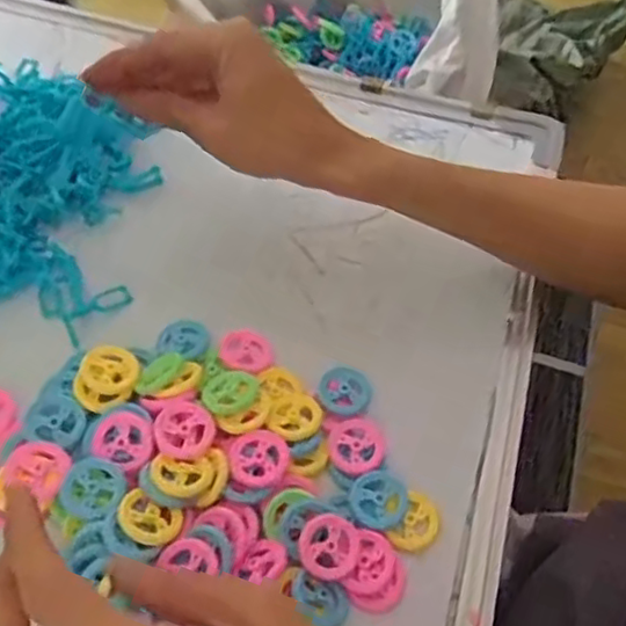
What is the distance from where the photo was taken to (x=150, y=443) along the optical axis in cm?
36.7

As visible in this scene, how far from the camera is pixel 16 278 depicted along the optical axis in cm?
43.3

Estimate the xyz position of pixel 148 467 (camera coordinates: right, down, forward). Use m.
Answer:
(-0.080, 0.076, 0.359)

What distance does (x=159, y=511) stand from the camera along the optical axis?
348 mm

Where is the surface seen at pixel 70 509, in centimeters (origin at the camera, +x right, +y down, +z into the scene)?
(-11.4, 9.3, 34.8)

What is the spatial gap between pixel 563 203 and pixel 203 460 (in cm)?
23.5

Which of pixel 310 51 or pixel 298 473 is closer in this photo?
pixel 298 473

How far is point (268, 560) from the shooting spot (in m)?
0.341

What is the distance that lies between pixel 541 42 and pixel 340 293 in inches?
33.72

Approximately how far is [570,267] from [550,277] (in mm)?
17

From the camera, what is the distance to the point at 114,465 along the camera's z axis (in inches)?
14.24

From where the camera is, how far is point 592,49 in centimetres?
115.2

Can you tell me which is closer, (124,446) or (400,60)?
(124,446)

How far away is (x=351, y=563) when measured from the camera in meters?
0.346

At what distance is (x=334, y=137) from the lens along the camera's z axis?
388 mm

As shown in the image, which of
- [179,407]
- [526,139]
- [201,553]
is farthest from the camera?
[526,139]

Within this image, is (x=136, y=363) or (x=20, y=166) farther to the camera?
(x=20, y=166)

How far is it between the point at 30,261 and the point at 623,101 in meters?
1.050

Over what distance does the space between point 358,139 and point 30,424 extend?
0.740 feet

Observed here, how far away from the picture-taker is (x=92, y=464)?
36.0cm

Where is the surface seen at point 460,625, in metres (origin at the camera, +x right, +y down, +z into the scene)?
(0.070, 0.149, 0.341)

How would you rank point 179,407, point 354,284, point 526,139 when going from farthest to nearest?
point 526,139, point 354,284, point 179,407

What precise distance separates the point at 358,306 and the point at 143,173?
0.165 metres
